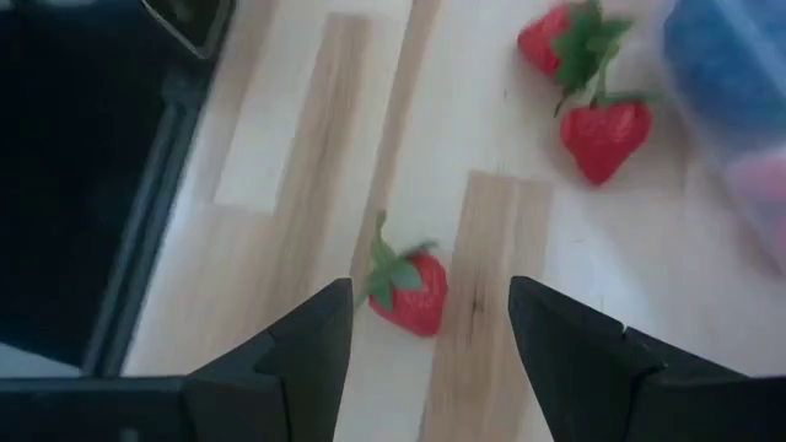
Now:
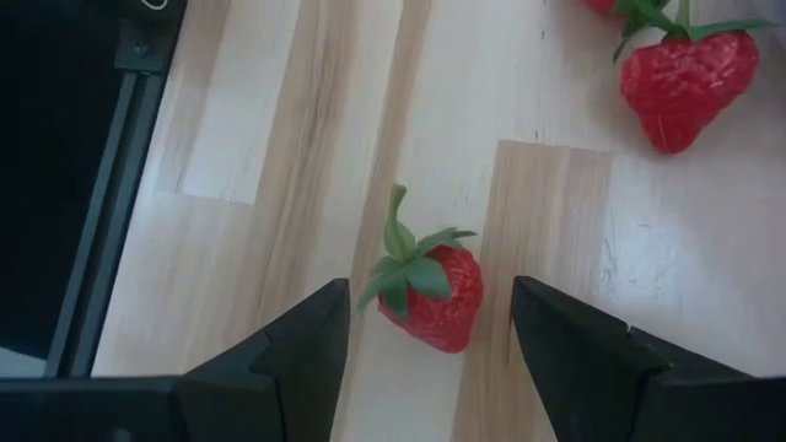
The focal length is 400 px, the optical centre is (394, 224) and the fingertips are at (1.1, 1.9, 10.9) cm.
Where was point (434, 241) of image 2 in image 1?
[411, 250]
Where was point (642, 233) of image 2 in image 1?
[576, 247]
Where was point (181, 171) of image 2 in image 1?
[213, 184]
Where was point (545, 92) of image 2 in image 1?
[505, 135]
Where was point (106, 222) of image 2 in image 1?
[145, 230]
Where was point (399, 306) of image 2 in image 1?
[384, 301]
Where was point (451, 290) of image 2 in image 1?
[423, 287]
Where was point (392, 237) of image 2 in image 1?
[378, 249]
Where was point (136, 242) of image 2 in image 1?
[173, 244]
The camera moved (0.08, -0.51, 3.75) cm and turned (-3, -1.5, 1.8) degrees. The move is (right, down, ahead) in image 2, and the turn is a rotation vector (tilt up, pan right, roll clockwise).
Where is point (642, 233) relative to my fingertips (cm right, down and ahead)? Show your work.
Same point in image 1: (576, 247)
Lens distortion: small
With the camera's turn undone = (576, 247) rotated by (3, 1.5, -1.8) degrees = (589, 220)
Shift in x = 589 - 642 = -53 px
Pixels from centre = 589 - 394 = 195 px
Depth = (focal length * move right - pixels from centre * move ahead) / shift = (400 * 0.08 - 195 * 3.75) / (-53) = (32 - 731.25) / (-53) = -699.25 / (-53) = 13.2 cm
Right of the camera = (x - centre x) * depth / focal length = (642 - 394) * 13.2 / 400 = 8.2 cm
Down from the camera = (y - centre y) * depth / focal length = (233 - 224) * 13.2 / 400 = 0.3 cm
Offset = (right, down, depth) - fingertips = (8.2, 0.3, 13.2) - (1.1, 1.9, 10.9) = (7.1, -1.6, 2.3) cm
Between the fingers? no
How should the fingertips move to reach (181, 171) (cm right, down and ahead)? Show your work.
Same point in image 1: (213, 184)
Lens distortion: small
With the camera's turn undone = (213, 184) rotated by (3, 1.5, -1.8) degrees = (223, 169)
Shift in x = 223 - 181 = 42 px
Pixels from centre = 223 - 394 = -171 px
Depth = (focal length * move right - pixels from centre * move ahead) / shift = (400 * 0.08 - (-171) * 3.75) / 42 = (32 - (-641.25)) / 42 = 673.25 / 42 = 16.0 cm
Right of the camera = (x - centre x) * depth / focal length = (181 - 394) * 16.0 / 400 = -8.5 cm
Down from the camera = (y - centre y) * depth / focal length = (171 - 224) * 16.0 / 400 = -2.1 cm
Offset = (right, down, depth) - fingertips = (-8.5, -2.1, 16.0) - (1.1, 1.9, 10.9) = (-9.6, -4.0, 5.1) cm
Between the fingers? no
